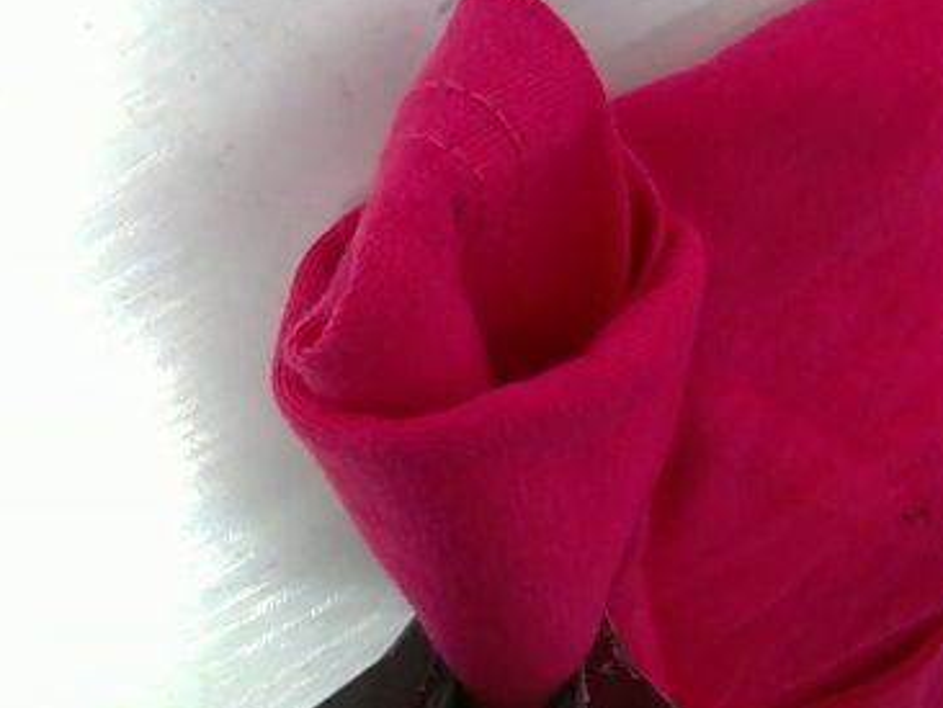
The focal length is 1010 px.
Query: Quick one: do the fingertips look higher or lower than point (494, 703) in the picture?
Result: higher
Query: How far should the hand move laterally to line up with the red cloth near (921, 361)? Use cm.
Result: right 5.8
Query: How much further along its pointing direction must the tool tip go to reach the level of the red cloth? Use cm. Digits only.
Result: 2.9
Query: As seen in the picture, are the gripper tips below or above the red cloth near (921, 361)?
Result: below
